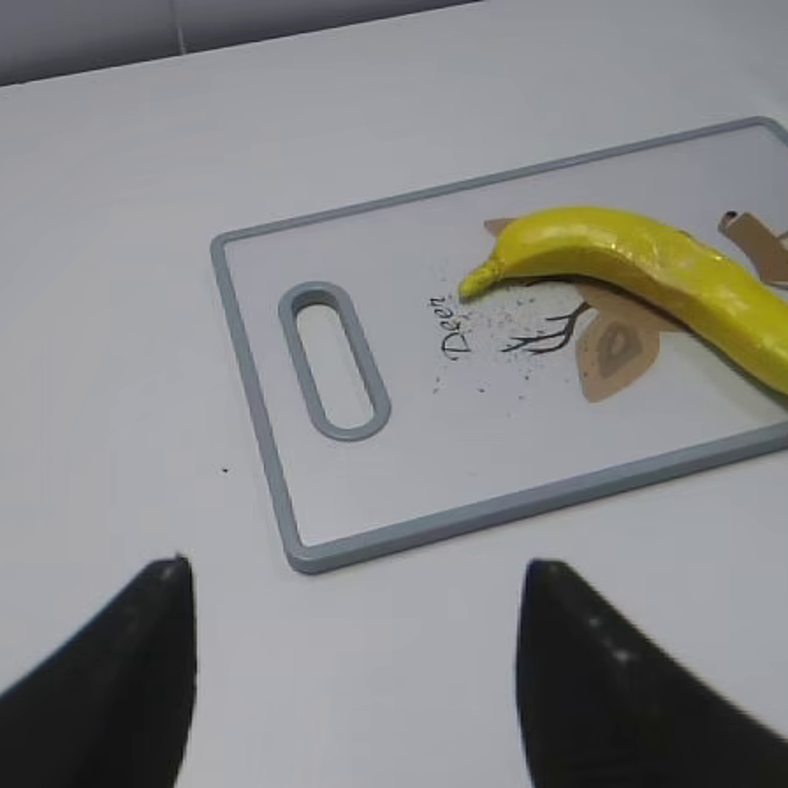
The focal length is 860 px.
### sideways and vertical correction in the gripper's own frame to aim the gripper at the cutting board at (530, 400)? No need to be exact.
Right by 9 cm, then down by 8 cm

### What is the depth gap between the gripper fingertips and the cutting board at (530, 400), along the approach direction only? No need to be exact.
29 cm

